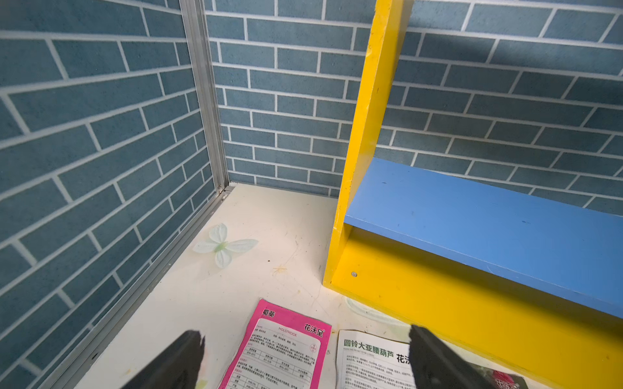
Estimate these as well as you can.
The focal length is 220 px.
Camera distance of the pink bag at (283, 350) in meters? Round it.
0.28 m.
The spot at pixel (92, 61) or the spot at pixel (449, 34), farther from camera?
The spot at pixel (449, 34).
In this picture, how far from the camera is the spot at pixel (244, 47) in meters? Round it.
0.46 m.
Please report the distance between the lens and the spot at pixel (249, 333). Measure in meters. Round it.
0.30 m.
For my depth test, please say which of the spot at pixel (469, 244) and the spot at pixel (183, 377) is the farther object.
The spot at pixel (469, 244).
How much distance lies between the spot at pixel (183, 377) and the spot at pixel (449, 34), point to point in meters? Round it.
0.56 m.
